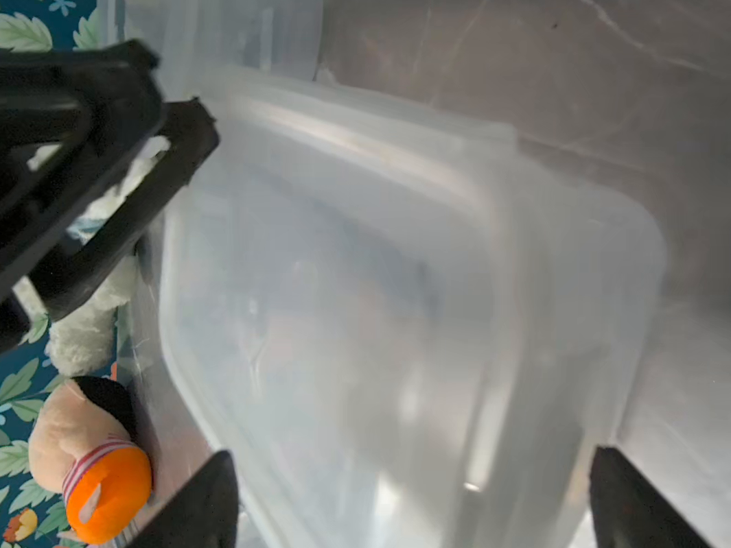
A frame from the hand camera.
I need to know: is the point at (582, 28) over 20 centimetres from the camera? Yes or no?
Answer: No.
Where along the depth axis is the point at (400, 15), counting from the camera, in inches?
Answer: Approx. 7.6 inches.
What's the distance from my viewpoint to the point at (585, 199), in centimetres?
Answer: Approx. 13.7 centimetres.
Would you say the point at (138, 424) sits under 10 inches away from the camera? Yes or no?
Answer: No.
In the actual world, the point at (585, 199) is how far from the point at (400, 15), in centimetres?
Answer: Approx. 11.4 centimetres.
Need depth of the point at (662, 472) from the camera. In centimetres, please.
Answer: Approx. 13.1 centimetres.
